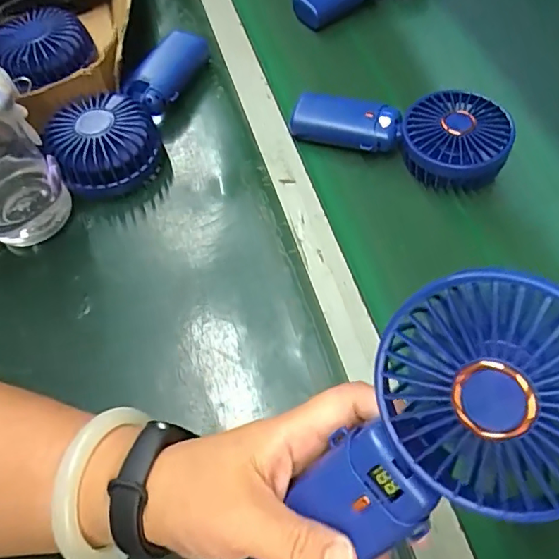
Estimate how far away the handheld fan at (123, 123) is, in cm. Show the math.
Edges: (49, 154), (208, 45)
Physical size ≈ 17.2 cm
Size in the image = √((208 - 49)² + (154 - 45)²) = 193 px
Focal length ≈ 510 px
Distance = focal length × physical size / size in the image = 510 × 17.2 / 193 = 45.5 cm
